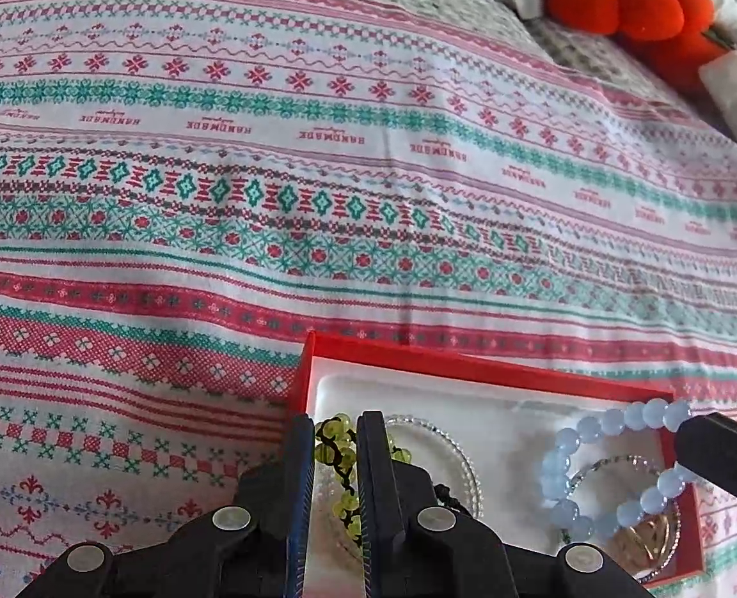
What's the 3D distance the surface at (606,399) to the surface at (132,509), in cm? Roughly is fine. 21 centimeters
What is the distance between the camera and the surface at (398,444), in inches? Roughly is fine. 7 inches
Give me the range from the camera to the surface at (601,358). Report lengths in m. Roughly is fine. 0.27 meters
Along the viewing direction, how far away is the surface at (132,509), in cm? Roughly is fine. 14 centimeters
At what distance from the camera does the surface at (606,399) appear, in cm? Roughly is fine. 20 centimeters
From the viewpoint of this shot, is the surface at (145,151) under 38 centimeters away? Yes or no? yes
